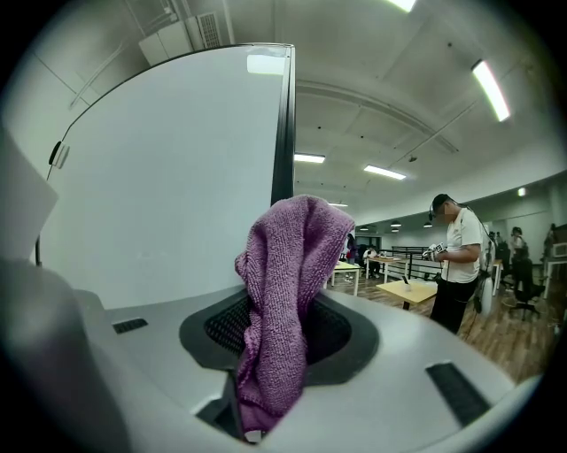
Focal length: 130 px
excess range of the spot at <345, 287> relative to the spot at <368, 139> ... 83.1 centimetres.
closest to lens, the cloth at <283, 292> or the spot at <184, 234> ... The cloth at <283, 292>.
nearest to cam (the spot at <387, 139>|the spot at <323, 231>) ... The spot at <323, 231>.
shallower of the spot at <264, 178> and the spot at <274, 272> ... The spot at <274, 272>.
